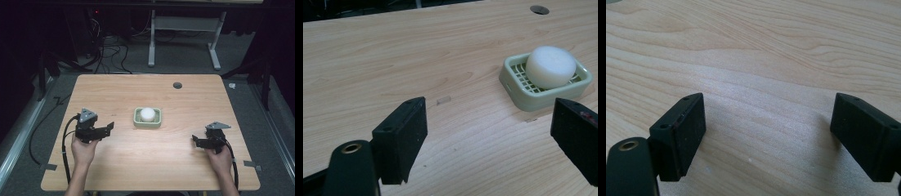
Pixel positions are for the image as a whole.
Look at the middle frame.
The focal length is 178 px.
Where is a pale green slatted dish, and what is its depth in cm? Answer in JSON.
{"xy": [513, 81], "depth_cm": 24.9}
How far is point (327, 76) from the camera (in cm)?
26.5
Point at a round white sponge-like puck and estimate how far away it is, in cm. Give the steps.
Position in the image: (548, 66)
Endpoints: (526, 67), (576, 67)
Span in pixels = 576 - 526 = 50 px
Real span: about 6.7 cm
Depth = focal length * real span / span in pixels = 178 * 6.7 / 50 = 23.9 cm
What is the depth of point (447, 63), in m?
0.302
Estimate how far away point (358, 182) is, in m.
0.048
